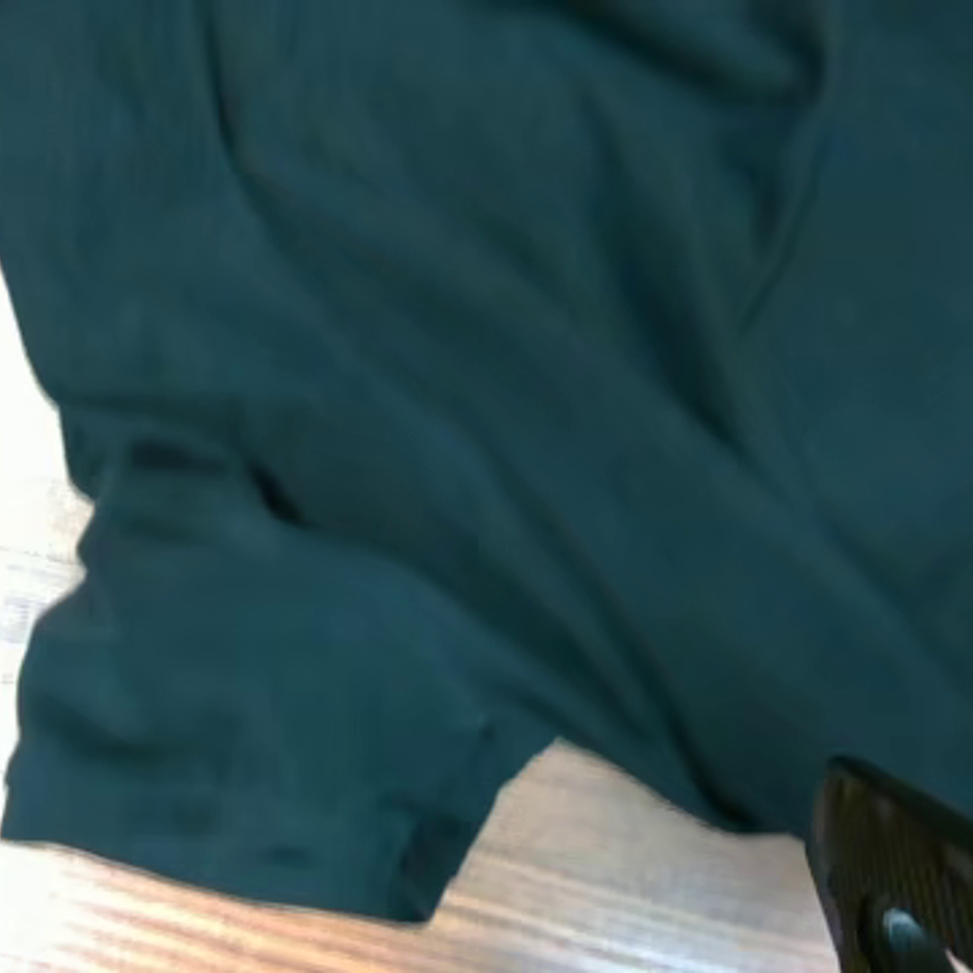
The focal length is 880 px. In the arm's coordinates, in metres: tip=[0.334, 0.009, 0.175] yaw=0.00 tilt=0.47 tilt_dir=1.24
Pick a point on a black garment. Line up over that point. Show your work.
Black garment: pixel (641, 347)
Going straight down, the gripper lands at: (292, 586)
Gap right in the image ≈ 0.118 m
Gap up in the image ≈ 0.081 m
Image right, in the arm's axes = (cos(yaw), sin(yaw)) = (cos(0.00), sin(0.00)) = (1.000, 0.000)
Image up, in the arm's axes = (-sin(yaw), cos(yaw)) = (0.000, 1.000)
Move = gap right × image right + gap up × image up = 0.118 × (1.000, 0.000) + 0.081 × (0.000, 1.000) = (0.118, 0.081) m
Target = tip + move = (0.334, 0.009) + (0.118, 0.081) = (0.452, 0.090) m
Length of the move = √(0.118² + 0.081²) = 0.143 m
Lined up before moving (within 0.02 m)? 0.143 ≥ 0.02, so no
